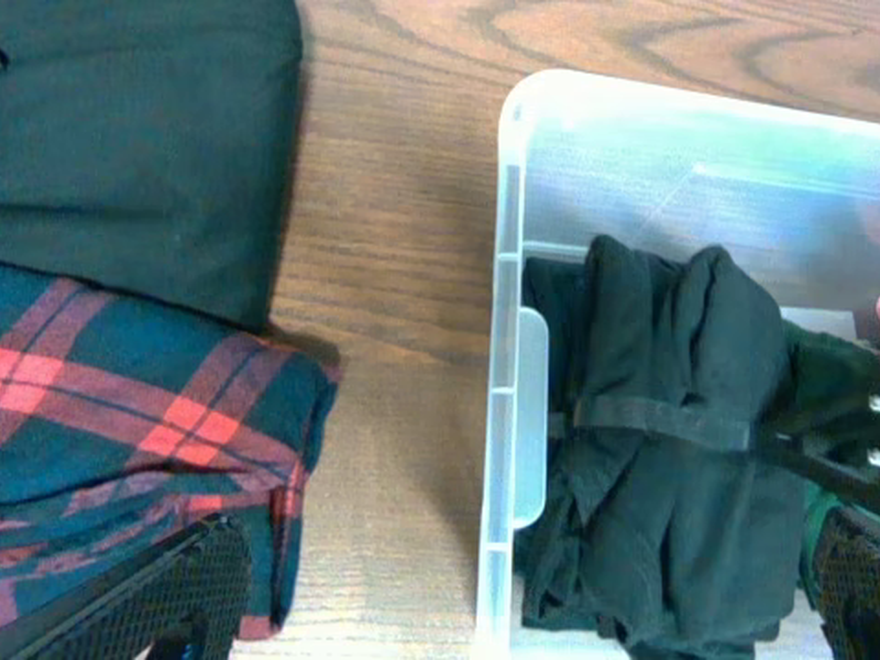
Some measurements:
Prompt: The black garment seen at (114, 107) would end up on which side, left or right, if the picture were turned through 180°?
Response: Right.

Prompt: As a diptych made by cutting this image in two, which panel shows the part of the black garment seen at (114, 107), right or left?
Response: Left.

